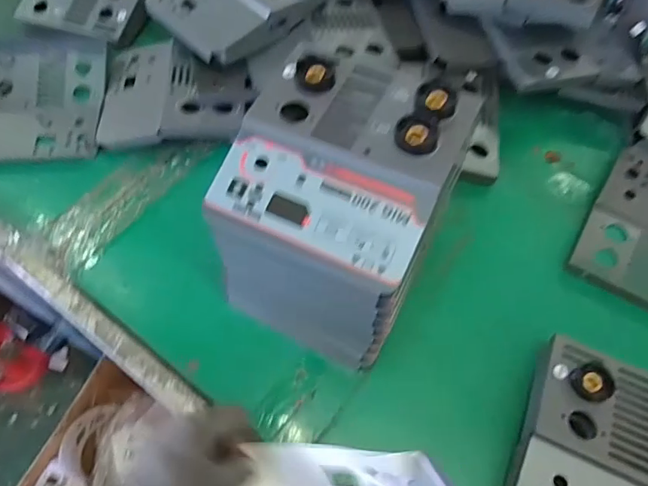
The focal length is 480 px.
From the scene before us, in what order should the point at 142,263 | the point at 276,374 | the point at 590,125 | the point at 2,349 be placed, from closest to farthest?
the point at 276,374 < the point at 142,263 < the point at 590,125 < the point at 2,349

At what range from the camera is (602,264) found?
18.83 inches

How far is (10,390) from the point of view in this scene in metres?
1.14

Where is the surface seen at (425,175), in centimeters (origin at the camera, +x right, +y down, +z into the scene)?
(6.9, -4.6, 32.4)

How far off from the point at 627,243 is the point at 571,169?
10.8cm

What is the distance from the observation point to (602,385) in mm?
376

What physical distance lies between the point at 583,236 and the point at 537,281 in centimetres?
7.9

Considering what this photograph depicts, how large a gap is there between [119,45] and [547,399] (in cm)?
62.4

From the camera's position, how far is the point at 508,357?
0.44m

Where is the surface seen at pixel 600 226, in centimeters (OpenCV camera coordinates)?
(29.0, -1.7, 49.8)

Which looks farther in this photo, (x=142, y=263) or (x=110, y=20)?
(x=110, y=20)

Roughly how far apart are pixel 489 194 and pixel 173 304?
0.34 meters

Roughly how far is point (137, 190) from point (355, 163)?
0.29m

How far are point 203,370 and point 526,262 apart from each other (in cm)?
32.4

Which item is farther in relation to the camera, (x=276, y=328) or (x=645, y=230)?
(x=645, y=230)

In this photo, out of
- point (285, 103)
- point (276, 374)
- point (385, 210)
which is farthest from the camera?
point (276, 374)

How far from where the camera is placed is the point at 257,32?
0.54m

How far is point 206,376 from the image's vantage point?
428 mm

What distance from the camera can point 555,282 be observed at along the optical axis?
1.517ft

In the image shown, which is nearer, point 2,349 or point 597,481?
point 597,481

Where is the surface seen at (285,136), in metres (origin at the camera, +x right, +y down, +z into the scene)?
(-0.029, -0.079, 0.353)

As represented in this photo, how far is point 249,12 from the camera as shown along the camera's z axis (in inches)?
21.16

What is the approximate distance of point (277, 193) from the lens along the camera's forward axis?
34.2 centimetres
